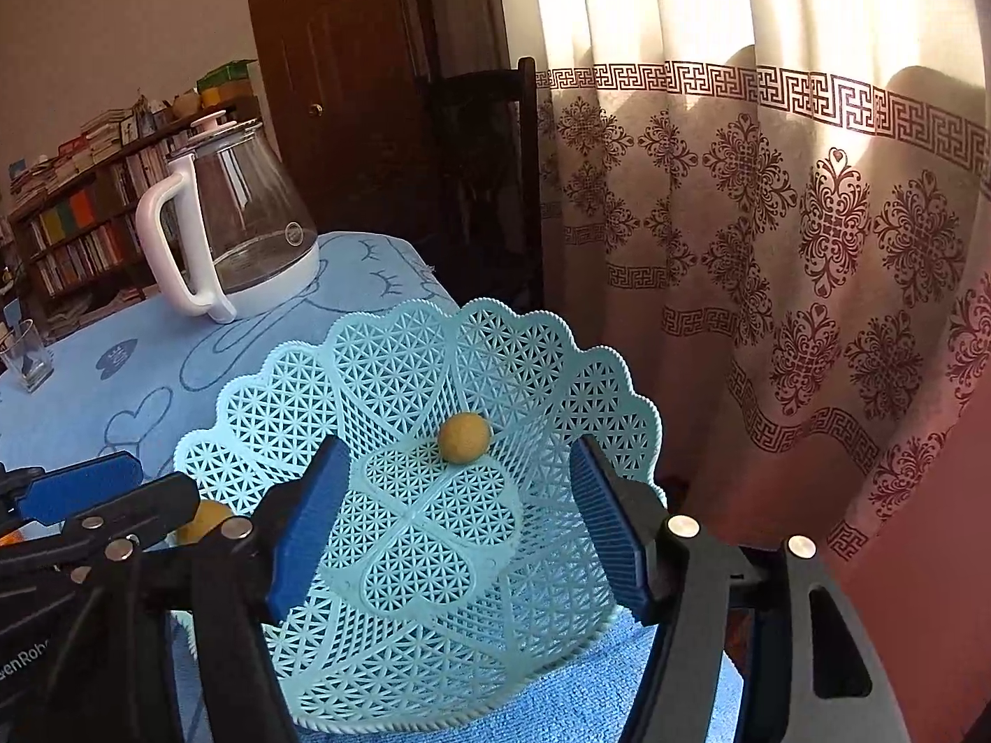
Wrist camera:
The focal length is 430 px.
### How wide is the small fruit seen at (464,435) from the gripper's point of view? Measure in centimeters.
Approximately 2.7 cm.

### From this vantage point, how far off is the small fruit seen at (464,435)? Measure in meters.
Approximately 0.206 m.

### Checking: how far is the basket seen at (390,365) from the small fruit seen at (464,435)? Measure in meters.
Approximately 0.069 m.

